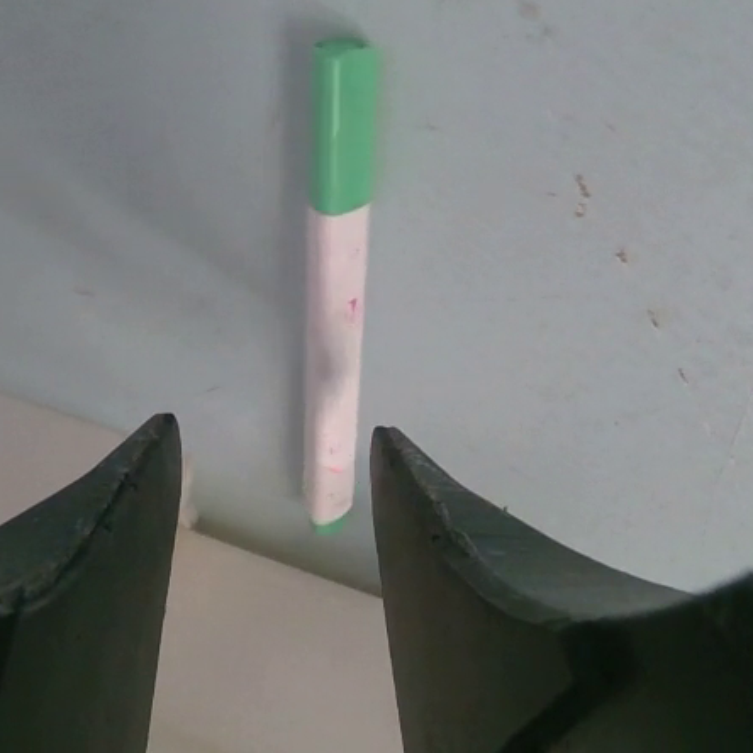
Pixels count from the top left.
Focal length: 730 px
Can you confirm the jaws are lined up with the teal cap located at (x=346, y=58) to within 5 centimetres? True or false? false
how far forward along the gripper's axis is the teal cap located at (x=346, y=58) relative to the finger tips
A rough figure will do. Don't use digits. four centimetres
